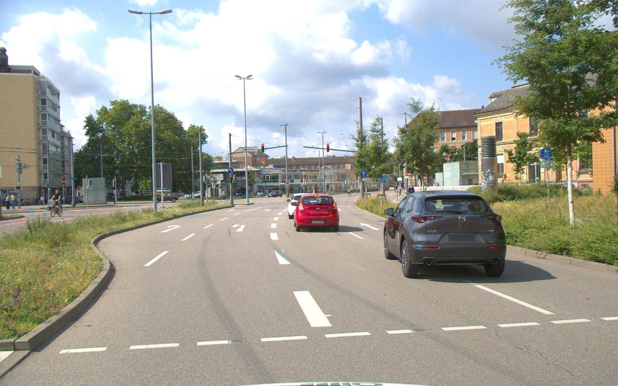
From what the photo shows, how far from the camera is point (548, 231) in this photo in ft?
39.2

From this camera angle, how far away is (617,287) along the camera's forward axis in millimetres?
8198

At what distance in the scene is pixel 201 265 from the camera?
11.1 m

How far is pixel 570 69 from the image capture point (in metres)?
11.5

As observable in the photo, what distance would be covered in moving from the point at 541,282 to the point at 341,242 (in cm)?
806

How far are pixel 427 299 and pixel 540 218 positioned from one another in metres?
7.92

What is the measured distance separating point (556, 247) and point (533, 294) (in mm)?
4746

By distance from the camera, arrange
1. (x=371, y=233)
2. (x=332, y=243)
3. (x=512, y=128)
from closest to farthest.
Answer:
(x=332, y=243) < (x=371, y=233) < (x=512, y=128)

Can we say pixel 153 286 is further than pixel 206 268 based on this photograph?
No

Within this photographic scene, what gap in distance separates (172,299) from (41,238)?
10213 millimetres

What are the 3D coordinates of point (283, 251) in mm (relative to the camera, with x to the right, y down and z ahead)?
(-824, 1554, 13849)

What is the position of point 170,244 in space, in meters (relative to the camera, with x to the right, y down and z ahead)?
(-4.36, 1.58, 15.79)

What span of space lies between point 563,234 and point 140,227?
700 inches

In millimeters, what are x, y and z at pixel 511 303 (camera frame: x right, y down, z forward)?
(2726, 1490, 7173)

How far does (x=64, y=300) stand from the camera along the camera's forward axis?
273 inches

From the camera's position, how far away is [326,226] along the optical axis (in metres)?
20.9

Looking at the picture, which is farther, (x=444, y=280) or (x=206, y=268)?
(x=206, y=268)

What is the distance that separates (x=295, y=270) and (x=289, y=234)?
9547 millimetres

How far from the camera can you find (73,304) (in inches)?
274

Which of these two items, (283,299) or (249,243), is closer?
(283,299)

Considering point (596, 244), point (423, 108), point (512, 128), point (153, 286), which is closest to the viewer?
point (153, 286)

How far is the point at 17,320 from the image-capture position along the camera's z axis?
19.3 ft

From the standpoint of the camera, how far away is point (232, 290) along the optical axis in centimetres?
828
